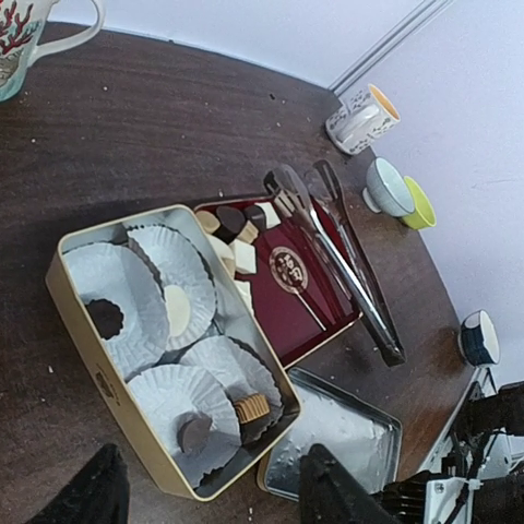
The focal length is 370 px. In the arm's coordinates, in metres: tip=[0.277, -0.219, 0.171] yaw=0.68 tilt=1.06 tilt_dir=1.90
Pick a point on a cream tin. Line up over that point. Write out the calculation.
Cream tin: at (85, 349)
Where the gripper would land: (86, 461)
Offset right in the picture ~ -0.013 m
Offset up in the picture ~ 0.072 m
Picture right, in the arm's axes = (cos(yaw), sin(yaw)) = (cos(0.68), sin(0.68)) = (0.778, 0.629)
Picture up, in the arm's axes = (-sin(yaw), cos(yaw)) = (-0.629, 0.778)
Move = offset right * picture right + offset up * picture up = -0.013 * (0.778, 0.629) + 0.072 * (-0.629, 0.778) = (-0.055, 0.048) m
Target = tip + move = (0.277, -0.219) + (-0.055, 0.048) = (0.222, -0.171) m
Length of the move = sqrt((-0.055)**2 + 0.048**2) = 0.073 m
Lined up already (within 0.02 m)? 0.073 >= 0.02, so no
